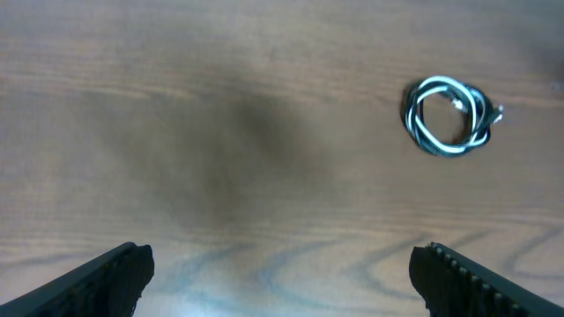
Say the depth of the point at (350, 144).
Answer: 37.4 centimeters
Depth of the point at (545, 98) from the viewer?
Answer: 44.7 centimeters
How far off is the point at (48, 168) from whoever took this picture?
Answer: 31.5 centimeters
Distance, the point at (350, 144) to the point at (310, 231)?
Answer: 12.4 centimeters
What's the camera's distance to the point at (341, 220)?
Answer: 34.2 centimeters
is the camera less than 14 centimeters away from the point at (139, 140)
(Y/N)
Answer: N
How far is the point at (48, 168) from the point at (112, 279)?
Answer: 32.4 centimeters
